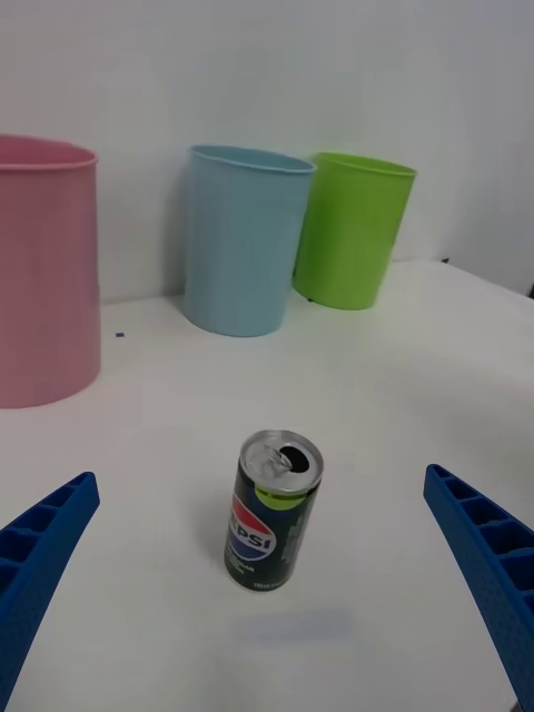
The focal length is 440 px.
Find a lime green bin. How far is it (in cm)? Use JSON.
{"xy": [350, 229], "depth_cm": 67.8}
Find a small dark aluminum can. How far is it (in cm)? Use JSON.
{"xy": [275, 526], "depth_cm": 26.2}
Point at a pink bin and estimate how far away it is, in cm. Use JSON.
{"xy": [43, 273], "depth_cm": 37.3}
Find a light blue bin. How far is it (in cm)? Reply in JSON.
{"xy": [243, 239], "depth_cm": 54.1}
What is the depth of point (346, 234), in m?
0.683
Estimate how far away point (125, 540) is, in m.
0.319
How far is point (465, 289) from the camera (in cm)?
92.6
